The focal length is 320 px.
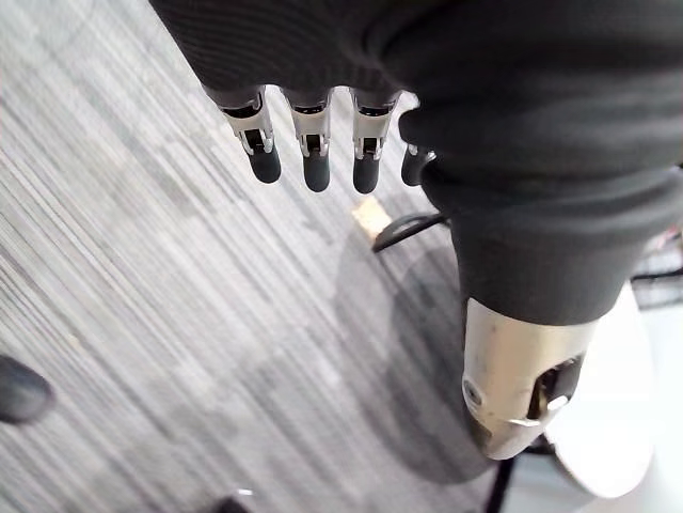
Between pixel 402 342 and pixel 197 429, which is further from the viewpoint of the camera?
pixel 402 342

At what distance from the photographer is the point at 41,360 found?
465 millimetres

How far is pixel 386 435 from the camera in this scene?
738 millimetres

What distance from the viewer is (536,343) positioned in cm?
6.7

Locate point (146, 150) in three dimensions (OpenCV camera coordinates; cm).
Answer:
(-40.5, -23.0, 63.5)

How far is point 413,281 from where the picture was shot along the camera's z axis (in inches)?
37.35

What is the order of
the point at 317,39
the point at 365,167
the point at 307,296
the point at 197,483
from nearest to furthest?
the point at 317,39
the point at 365,167
the point at 197,483
the point at 307,296

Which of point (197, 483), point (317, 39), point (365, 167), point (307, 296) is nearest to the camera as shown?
point (317, 39)

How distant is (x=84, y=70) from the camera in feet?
2.007

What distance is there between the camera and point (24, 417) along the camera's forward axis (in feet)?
1.424

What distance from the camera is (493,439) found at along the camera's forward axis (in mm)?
98

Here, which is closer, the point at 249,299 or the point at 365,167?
the point at 365,167

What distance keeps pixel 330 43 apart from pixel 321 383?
0.693m

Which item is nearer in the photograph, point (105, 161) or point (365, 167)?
point (365, 167)

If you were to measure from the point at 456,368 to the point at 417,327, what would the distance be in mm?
179

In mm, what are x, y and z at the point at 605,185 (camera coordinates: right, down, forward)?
(40, -13, 50)

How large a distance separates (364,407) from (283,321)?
27.2 cm

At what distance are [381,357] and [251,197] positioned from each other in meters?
0.494

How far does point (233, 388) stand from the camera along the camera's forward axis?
0.599 meters

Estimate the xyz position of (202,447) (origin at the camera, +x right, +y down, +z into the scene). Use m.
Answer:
(-0.252, 0.306, 0.544)

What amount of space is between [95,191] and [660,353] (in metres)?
1.380

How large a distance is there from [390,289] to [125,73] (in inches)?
30.25

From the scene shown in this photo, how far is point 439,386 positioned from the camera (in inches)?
34.54
